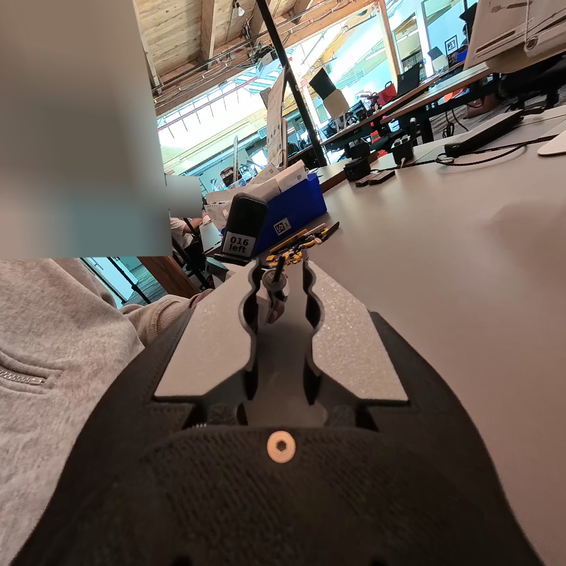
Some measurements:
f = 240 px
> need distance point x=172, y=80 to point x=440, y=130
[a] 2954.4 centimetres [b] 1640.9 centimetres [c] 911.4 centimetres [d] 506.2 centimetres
[d]
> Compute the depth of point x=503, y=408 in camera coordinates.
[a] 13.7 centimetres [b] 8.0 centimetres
[a]
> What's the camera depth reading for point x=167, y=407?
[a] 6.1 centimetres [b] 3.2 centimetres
[a]
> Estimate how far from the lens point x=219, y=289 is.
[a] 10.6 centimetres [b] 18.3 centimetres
[a]
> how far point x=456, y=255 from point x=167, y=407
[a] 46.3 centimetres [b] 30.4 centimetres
[b]
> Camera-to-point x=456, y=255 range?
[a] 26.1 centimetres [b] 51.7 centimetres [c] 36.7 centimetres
[a]
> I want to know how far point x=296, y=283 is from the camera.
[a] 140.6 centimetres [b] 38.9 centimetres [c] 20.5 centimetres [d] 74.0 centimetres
[b]
